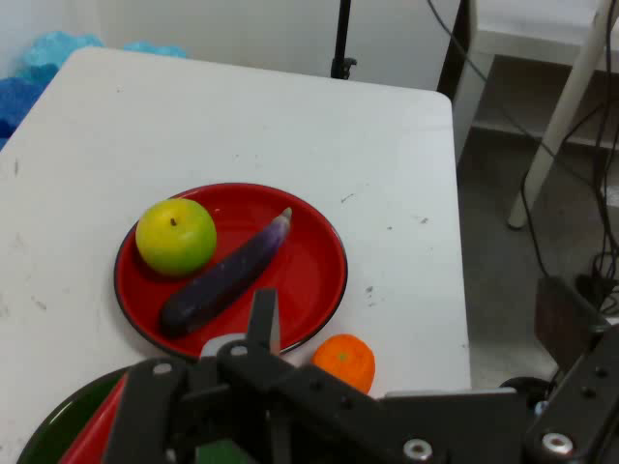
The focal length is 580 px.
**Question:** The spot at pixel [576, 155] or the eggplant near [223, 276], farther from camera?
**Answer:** The more distant is the spot at pixel [576, 155].

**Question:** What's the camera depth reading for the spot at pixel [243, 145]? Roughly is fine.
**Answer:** Approximately 0.8 m.

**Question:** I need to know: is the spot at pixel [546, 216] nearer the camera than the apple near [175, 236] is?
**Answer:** nope

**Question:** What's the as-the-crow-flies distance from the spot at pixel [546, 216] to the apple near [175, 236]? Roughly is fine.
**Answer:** 1.2 m

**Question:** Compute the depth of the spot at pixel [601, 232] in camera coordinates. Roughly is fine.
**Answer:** Roughly 1.5 m from the viewpoint.

